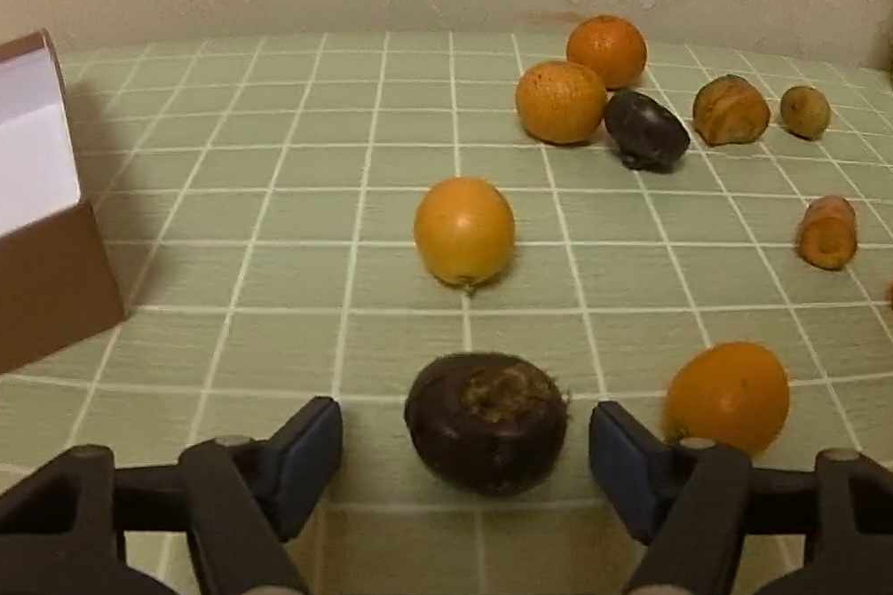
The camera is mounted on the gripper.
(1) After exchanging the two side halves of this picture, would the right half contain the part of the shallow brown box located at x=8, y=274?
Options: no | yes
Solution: yes
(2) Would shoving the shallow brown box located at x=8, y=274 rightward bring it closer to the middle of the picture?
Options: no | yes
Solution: yes
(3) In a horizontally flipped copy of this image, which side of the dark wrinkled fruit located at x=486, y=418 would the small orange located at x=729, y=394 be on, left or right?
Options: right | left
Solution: left
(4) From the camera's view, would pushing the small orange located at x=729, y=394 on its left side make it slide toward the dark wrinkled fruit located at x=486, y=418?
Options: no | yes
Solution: no
